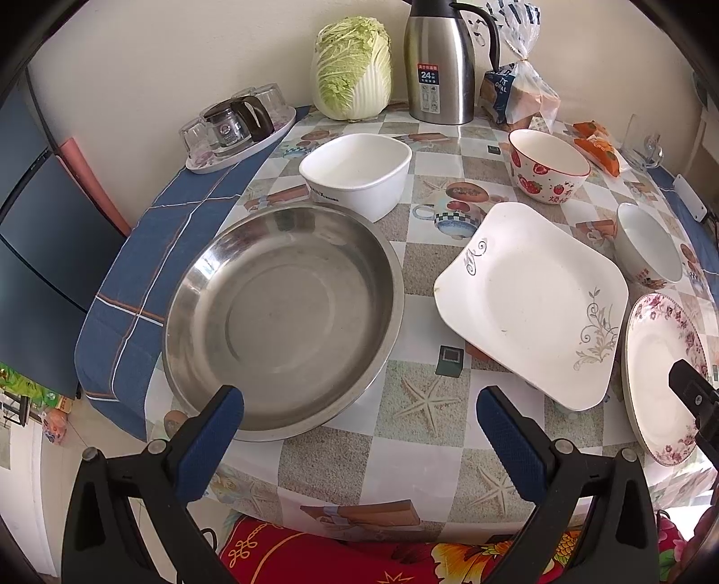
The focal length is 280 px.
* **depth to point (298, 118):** 49 centimeters
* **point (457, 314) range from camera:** 20 centimeters
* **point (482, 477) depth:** 16 centimeters
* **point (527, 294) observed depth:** 21 centimeters
